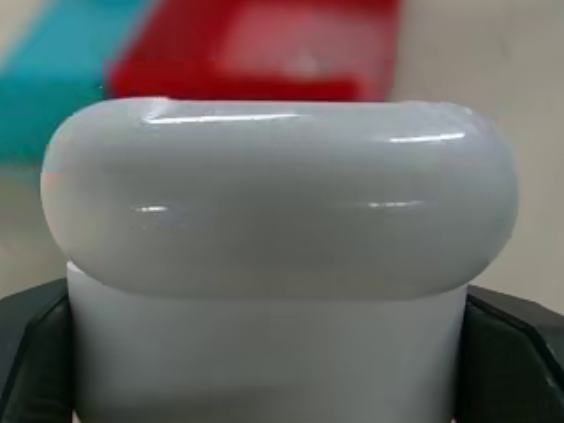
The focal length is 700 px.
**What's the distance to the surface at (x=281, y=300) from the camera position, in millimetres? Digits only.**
81

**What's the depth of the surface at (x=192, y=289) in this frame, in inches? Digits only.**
3.1

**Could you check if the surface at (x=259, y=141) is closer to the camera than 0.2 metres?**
Yes.

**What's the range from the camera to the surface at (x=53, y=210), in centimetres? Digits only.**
7.7

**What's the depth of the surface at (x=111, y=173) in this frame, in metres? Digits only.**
0.075

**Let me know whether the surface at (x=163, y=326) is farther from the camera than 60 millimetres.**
Yes.

